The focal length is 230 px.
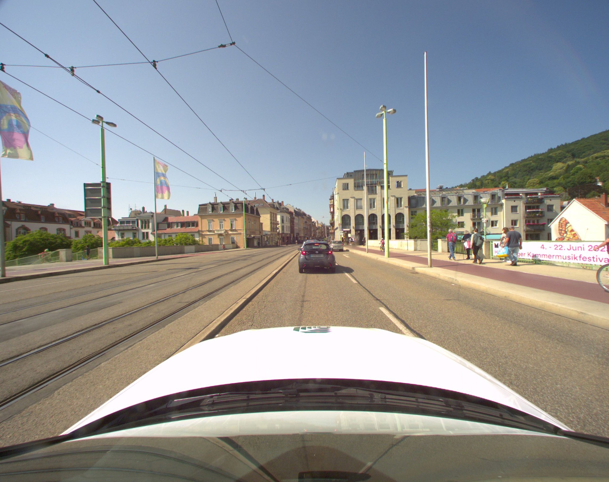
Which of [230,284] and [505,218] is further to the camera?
[505,218]

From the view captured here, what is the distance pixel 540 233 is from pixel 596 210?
13.0 metres

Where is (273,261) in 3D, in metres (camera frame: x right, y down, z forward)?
(-2.57, 1.54, 16.45)

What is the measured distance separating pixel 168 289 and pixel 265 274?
372cm

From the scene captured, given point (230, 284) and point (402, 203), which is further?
point (402, 203)

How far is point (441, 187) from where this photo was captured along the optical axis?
6437cm

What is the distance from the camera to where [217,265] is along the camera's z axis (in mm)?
14339

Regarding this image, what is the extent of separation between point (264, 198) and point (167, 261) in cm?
5714

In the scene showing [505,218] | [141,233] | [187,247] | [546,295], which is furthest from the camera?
[141,233]

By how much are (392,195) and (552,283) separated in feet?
147

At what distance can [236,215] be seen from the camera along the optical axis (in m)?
52.3

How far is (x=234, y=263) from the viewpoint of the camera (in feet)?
52.9

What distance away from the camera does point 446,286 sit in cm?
722

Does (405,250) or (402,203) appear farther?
(402,203)

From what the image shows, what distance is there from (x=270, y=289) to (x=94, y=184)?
18752mm

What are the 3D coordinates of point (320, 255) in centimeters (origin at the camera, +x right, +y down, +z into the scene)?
(53, 70, 1049)

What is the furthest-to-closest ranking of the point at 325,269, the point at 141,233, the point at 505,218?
the point at 141,233, the point at 505,218, the point at 325,269

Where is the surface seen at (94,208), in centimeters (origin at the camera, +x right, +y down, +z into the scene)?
(-1607, -233, 1709)

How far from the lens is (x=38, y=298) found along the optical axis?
21.2 ft

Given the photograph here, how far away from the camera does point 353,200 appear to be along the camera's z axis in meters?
49.1

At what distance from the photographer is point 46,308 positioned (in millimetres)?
5379

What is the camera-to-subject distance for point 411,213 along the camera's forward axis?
4941cm

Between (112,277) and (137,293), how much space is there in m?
5.96
